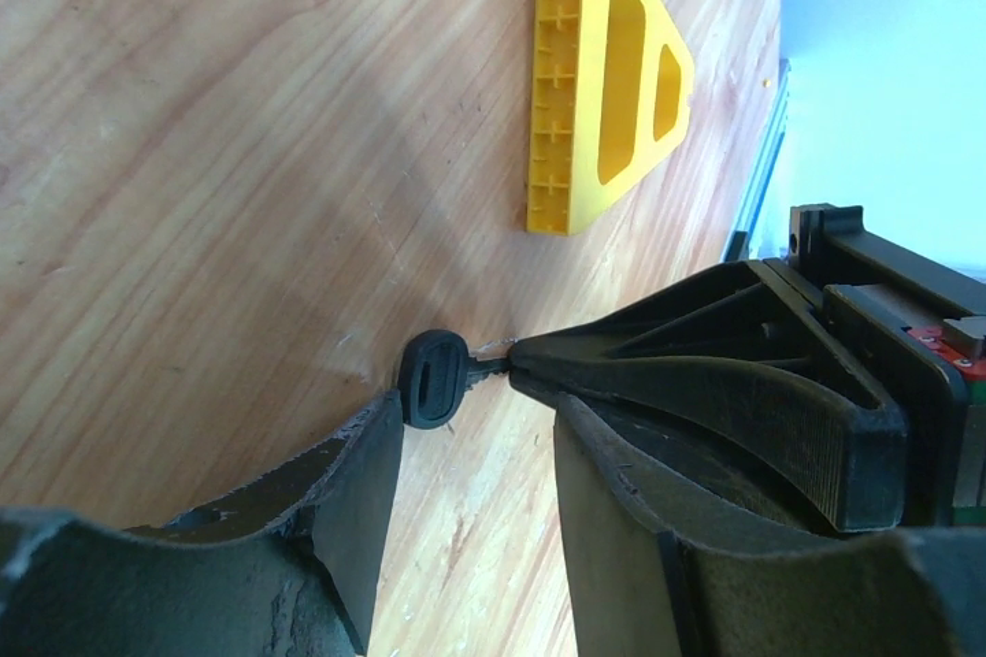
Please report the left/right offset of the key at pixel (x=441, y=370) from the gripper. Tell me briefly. Should be 0.3 in left.
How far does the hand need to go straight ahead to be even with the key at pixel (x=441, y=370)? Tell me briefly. The key at pixel (x=441, y=370) is 0.5 in ahead.
